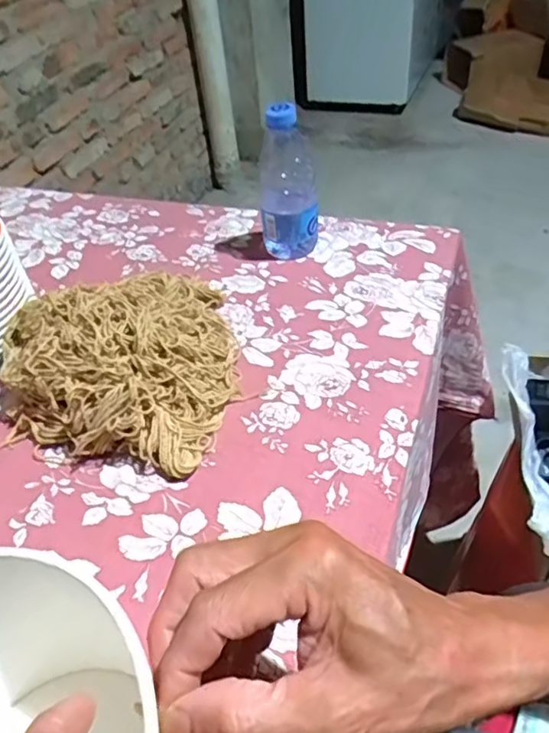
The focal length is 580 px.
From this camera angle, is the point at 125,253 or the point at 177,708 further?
the point at 125,253

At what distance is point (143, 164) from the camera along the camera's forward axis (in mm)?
2120

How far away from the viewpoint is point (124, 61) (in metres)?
2.00

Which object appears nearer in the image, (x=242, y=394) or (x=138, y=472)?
(x=138, y=472)

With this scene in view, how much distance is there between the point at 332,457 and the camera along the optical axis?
45.9 cm

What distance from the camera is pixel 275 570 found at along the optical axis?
0.22 meters

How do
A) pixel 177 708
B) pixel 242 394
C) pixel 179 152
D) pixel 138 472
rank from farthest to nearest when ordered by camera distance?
pixel 179 152 > pixel 242 394 > pixel 138 472 > pixel 177 708

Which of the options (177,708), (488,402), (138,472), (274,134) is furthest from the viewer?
(488,402)

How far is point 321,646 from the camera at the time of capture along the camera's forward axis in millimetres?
217

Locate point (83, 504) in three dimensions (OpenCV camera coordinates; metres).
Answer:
(-0.147, 0.106, 0.447)

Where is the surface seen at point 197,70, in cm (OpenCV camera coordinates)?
(-32.5, -125.3, 245.9)

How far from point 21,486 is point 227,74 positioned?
2.46 metres

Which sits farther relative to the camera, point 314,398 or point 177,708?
point 314,398

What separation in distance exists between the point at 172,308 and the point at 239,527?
211mm

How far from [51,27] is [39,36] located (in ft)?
0.20

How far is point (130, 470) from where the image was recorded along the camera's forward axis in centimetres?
46.7

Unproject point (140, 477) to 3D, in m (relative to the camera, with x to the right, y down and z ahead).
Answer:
(-0.106, 0.088, 0.461)

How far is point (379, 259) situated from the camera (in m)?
0.66

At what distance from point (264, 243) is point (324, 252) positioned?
0.07 metres

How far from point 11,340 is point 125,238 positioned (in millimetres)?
252

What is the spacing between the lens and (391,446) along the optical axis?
0.46 meters

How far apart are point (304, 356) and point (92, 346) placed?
191 mm

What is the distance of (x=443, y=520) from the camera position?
106.9cm
